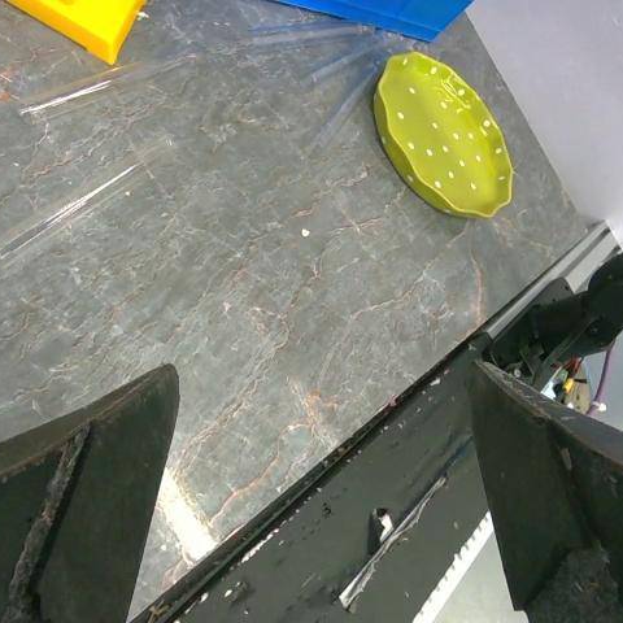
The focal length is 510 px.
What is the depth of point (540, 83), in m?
0.715
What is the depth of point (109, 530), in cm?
10.2
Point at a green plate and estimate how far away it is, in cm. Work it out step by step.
Location: (443, 142)
Edge pixels: (385, 66), (496, 209)
Size in pixels = √((496 - 385)² + (209 - 66)²) = 181 px
Real size ≈ 18.8 cm
Distance from the camera = focal length · real size / size in pixels = 510 · 18.8 / 181 = 53.0 cm
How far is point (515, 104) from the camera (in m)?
0.699
